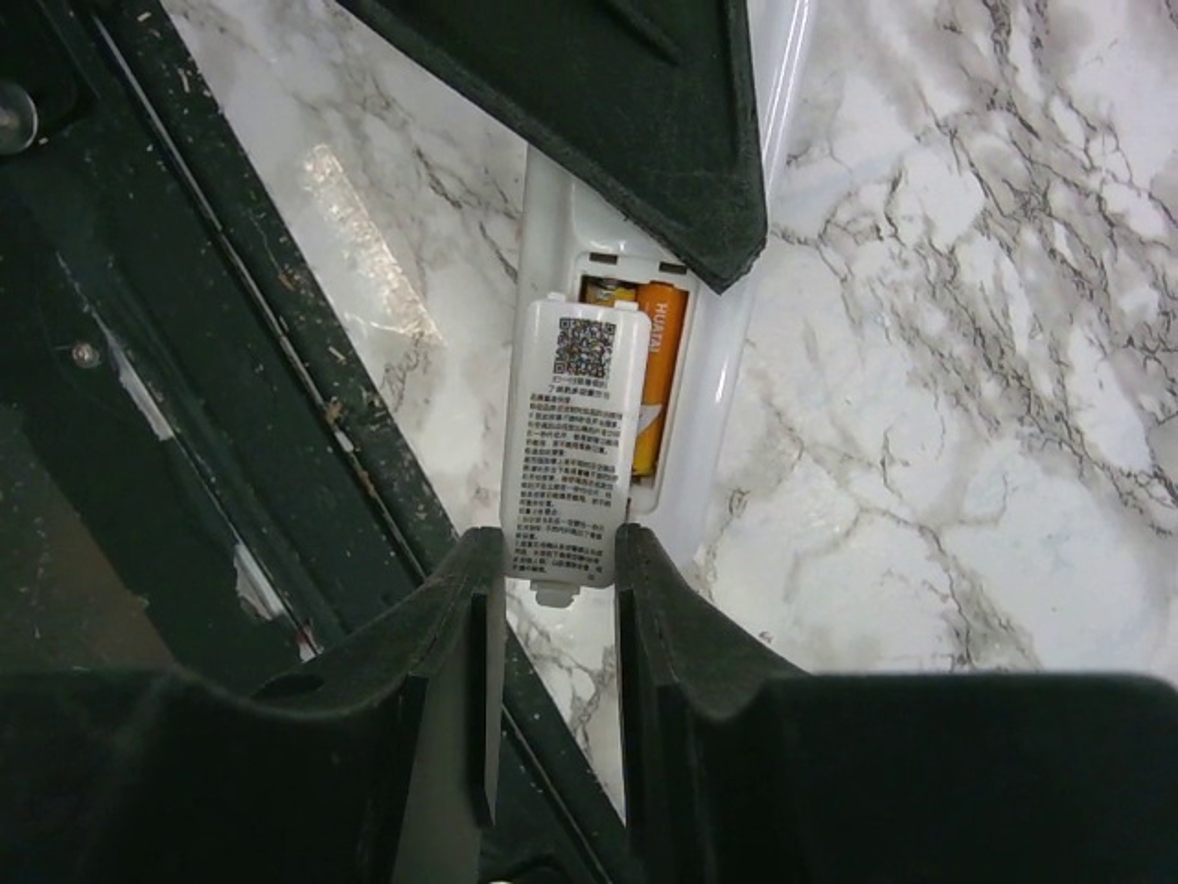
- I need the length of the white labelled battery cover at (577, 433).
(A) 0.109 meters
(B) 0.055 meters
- (B) 0.055 meters
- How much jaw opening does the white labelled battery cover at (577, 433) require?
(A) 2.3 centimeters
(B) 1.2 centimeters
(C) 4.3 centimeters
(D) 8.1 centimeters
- (A) 2.3 centimeters
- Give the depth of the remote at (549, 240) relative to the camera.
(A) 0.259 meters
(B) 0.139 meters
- (B) 0.139 meters
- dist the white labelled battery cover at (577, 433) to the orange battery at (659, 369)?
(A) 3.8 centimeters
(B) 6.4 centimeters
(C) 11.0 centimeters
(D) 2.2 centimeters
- (D) 2.2 centimeters
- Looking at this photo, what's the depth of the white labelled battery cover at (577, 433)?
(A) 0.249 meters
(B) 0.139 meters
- (B) 0.139 meters
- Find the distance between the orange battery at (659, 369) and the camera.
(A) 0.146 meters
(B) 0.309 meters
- (A) 0.146 meters
